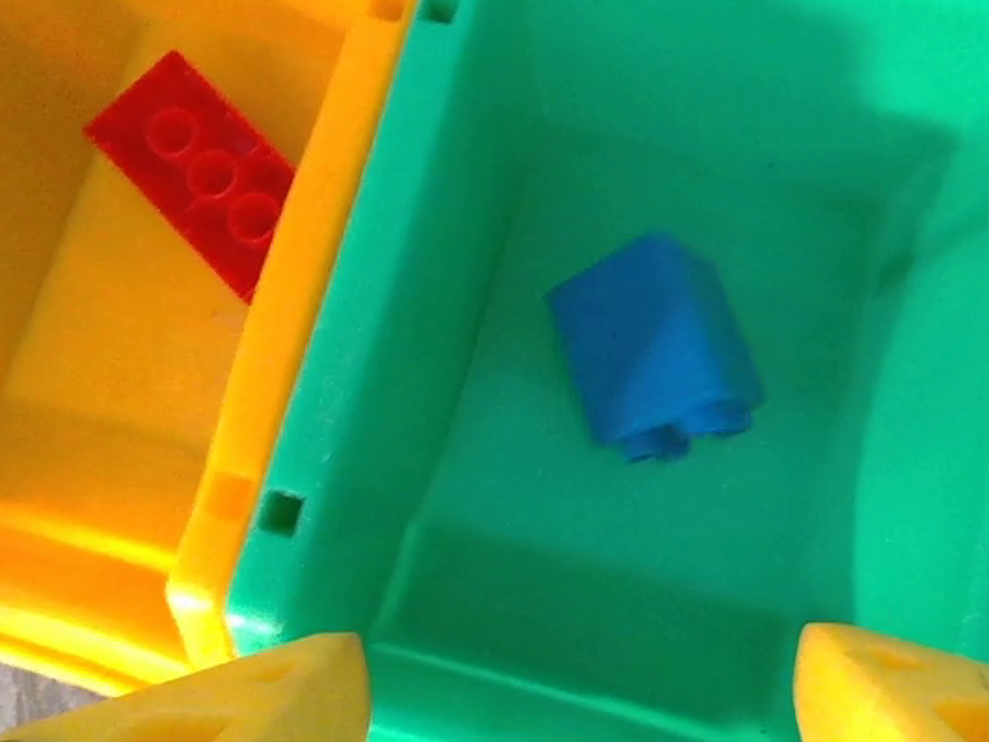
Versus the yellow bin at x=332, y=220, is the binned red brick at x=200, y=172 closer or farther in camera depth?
Farther
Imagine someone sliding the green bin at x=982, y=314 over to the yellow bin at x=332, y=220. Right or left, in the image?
Left
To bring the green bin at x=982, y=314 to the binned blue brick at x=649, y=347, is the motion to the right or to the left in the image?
Left
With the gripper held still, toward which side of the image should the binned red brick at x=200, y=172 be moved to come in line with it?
Right
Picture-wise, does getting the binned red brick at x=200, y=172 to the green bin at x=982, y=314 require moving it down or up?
Down
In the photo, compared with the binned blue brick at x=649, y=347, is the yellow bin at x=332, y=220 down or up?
Up
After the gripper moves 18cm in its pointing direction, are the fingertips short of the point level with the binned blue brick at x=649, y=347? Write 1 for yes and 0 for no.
0
